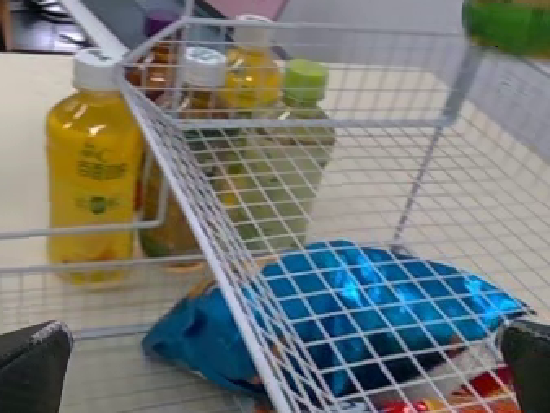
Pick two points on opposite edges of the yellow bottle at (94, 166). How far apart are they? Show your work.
True span ≈ 12.8 cm
Edge pixels: (94, 49), (94, 260)
Span in the image = 260 - 49 = 211 px
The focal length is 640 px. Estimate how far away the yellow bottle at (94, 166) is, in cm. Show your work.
Distance from the camera = focal length · true span / span in the image = 640 · 12.8 / 211 = 38.8 cm
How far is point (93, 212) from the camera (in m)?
0.390
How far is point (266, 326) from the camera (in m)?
0.192
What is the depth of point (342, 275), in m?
0.314
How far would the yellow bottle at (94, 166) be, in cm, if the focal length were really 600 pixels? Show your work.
Distance from the camera = focal length · true span / span in the image = 600 · 12.8 / 211 = 36.4 cm
